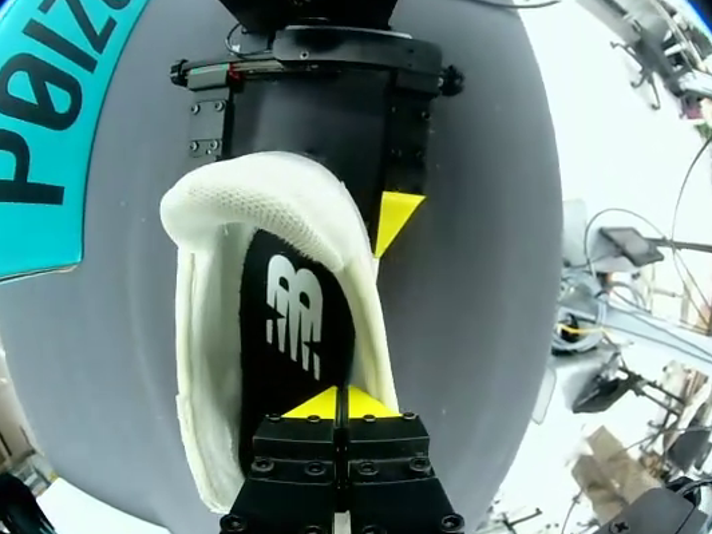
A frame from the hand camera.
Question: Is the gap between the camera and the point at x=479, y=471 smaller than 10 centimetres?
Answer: No

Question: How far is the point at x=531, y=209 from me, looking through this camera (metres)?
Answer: 0.178 metres

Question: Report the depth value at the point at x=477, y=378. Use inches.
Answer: 7.3 inches

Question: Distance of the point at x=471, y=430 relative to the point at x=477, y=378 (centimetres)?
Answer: 5.1 centimetres

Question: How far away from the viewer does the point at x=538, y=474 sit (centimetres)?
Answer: 102.8 centimetres

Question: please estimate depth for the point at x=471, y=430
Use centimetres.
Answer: 18.9 centimetres

